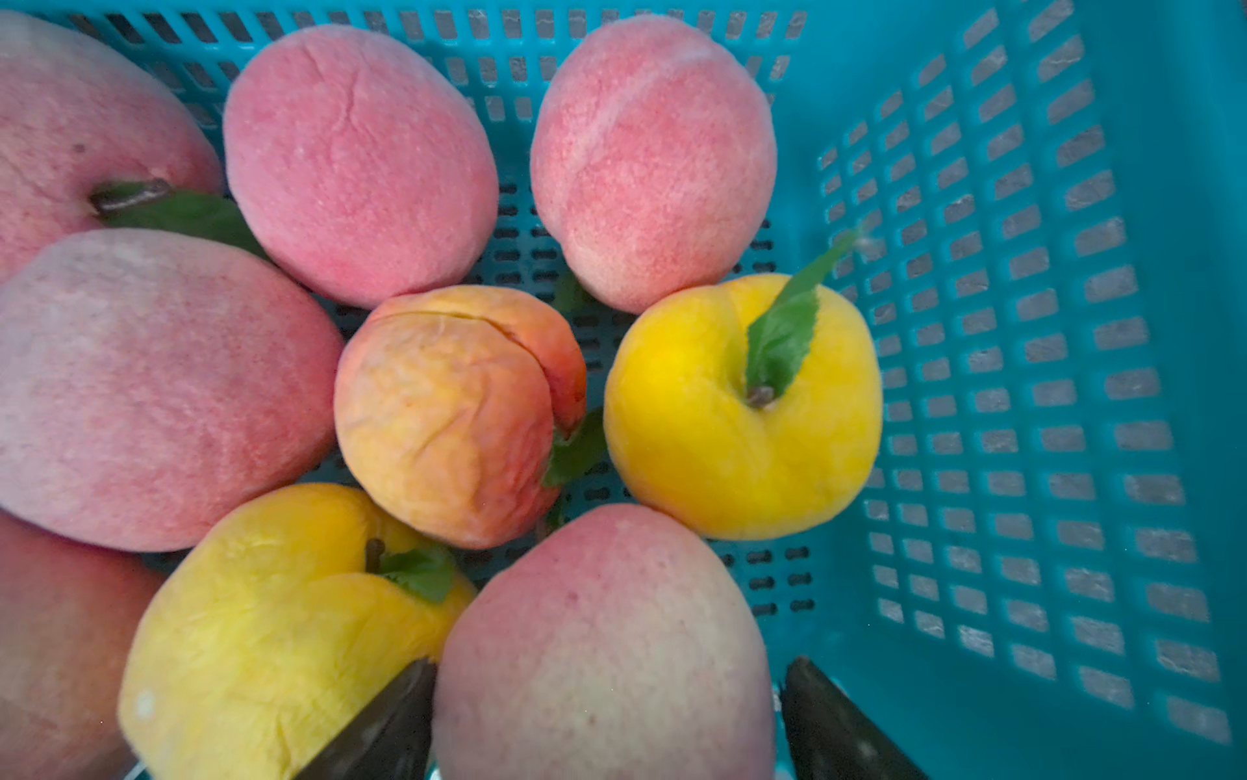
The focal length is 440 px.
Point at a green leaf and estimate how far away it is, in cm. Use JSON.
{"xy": [417, 570], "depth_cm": 11.4}
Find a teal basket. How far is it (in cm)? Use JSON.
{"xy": [1015, 602], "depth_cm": 11.6}
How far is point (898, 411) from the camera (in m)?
0.145
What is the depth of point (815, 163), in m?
0.175
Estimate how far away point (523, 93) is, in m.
0.159
